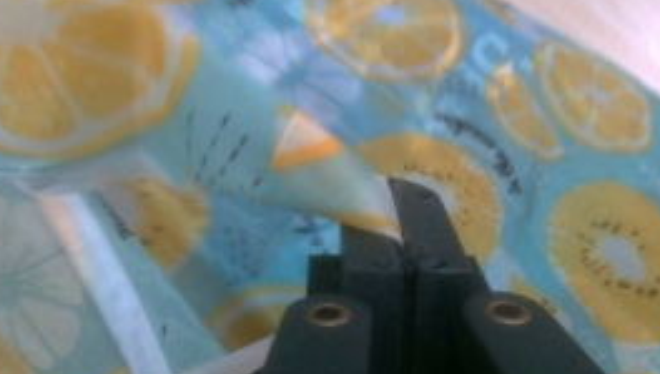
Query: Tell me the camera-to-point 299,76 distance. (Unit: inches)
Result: 6.7 inches.
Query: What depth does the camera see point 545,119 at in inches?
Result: 6.9 inches.
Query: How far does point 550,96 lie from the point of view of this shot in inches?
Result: 7.0 inches.
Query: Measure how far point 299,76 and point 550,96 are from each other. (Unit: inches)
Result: 3.2 inches.
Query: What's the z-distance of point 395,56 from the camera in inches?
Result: 6.9 inches.
